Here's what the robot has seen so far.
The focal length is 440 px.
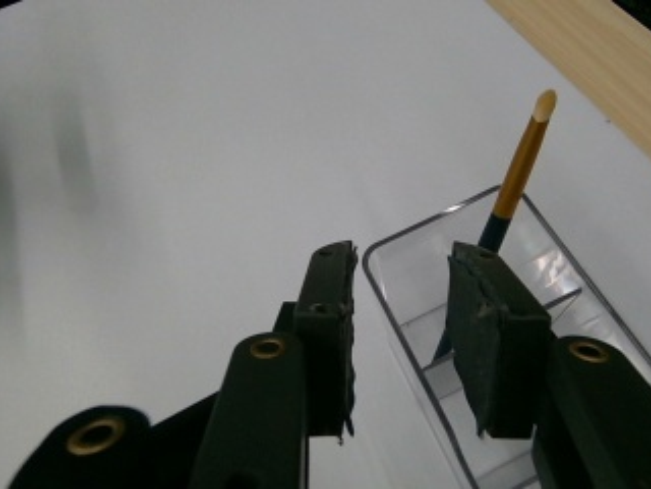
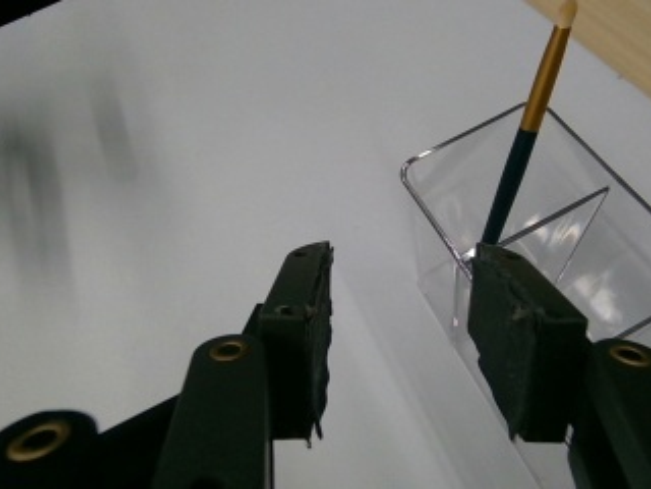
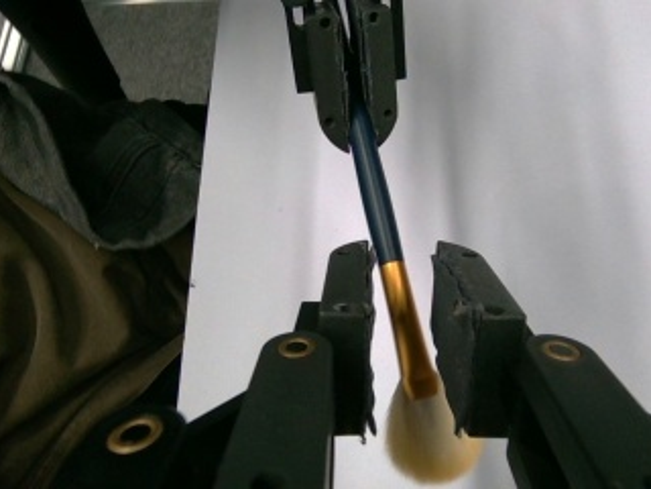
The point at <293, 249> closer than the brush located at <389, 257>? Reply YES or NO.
NO
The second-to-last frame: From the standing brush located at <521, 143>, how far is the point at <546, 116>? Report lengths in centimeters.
1.5
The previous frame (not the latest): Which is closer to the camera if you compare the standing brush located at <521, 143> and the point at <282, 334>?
point at <282, 334>
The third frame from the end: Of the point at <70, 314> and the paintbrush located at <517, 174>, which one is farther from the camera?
point at <70, 314>
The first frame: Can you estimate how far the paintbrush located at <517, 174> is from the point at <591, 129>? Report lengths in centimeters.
18.3
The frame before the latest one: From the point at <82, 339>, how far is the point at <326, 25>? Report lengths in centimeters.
30.0
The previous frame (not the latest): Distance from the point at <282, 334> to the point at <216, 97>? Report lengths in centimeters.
32.8
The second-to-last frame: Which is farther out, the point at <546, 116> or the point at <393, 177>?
point at <393, 177>
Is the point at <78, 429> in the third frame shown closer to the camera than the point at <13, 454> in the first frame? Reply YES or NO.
NO
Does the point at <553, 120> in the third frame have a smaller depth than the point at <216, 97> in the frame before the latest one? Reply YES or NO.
YES
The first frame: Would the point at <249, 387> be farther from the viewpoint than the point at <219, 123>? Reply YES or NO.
NO
